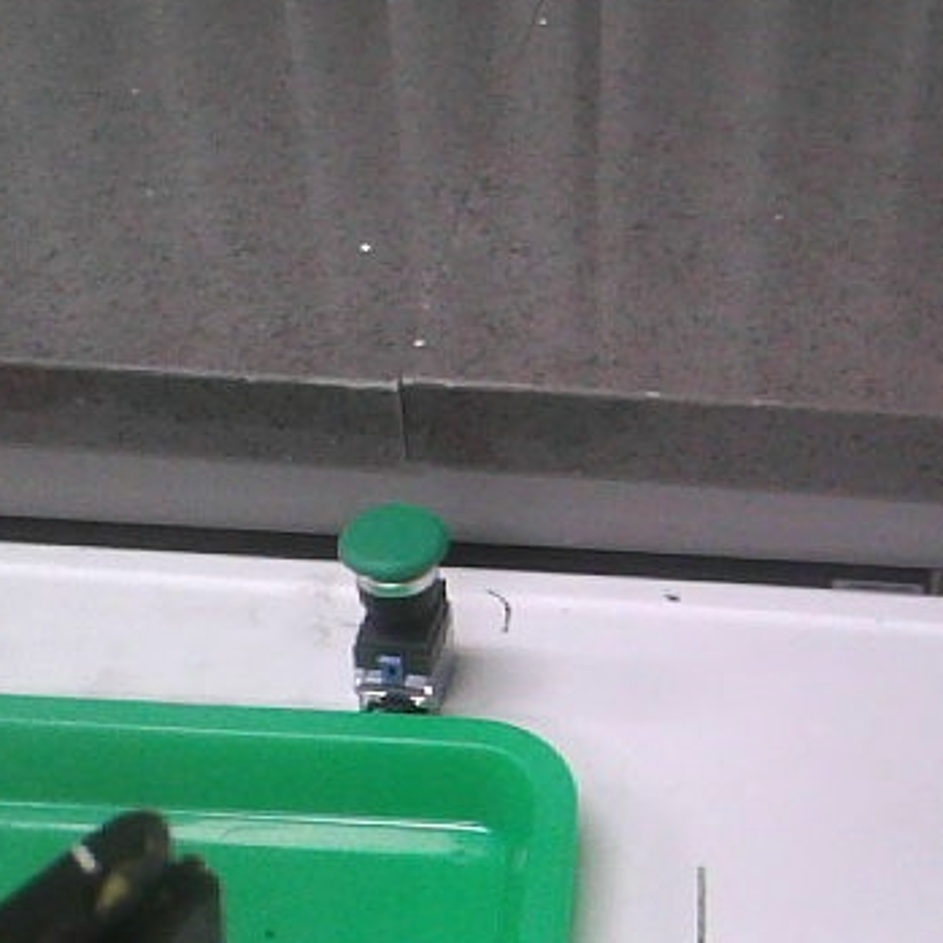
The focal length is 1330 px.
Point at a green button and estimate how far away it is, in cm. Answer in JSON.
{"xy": [395, 539], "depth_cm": 46.5}
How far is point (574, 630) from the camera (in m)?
0.541
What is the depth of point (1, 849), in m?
0.445
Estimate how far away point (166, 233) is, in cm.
59.9
